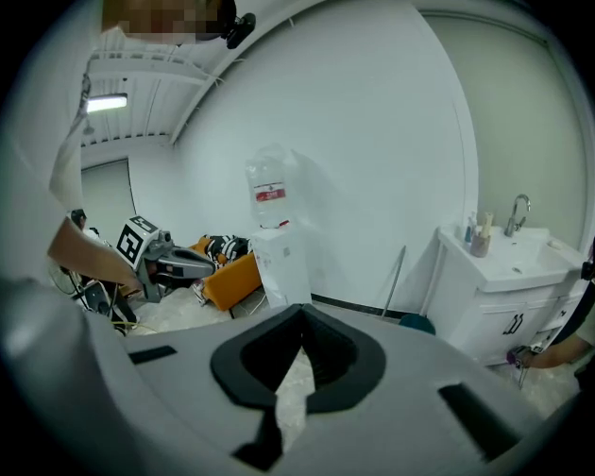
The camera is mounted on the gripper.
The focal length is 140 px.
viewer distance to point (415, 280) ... 0.8 meters.
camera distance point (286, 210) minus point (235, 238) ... -0.7 meters.
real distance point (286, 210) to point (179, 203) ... 3.0 meters.
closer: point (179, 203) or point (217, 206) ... Point (217, 206).
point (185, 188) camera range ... 2.6 meters.
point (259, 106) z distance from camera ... 1.0 meters.
